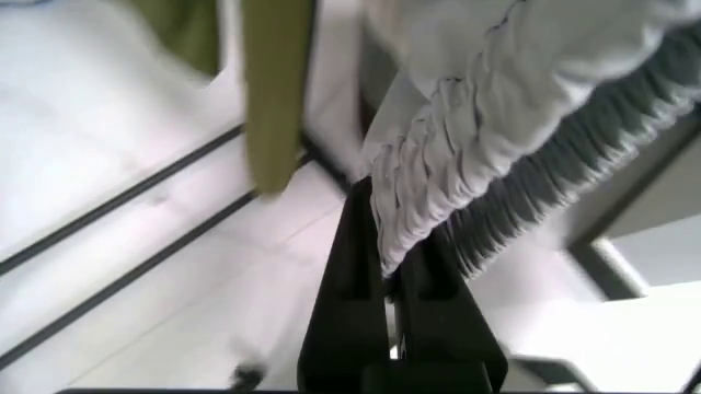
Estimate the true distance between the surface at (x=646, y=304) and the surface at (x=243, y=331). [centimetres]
About 92.1 cm apart.
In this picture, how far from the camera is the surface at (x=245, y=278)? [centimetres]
69.5 cm.
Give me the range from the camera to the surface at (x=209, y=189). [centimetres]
The depth is 73.5 cm.
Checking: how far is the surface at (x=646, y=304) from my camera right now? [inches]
Roughly 32.8 in.
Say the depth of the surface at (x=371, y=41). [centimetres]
Estimated at 55.8 cm.
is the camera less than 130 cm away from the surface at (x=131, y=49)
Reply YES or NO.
YES
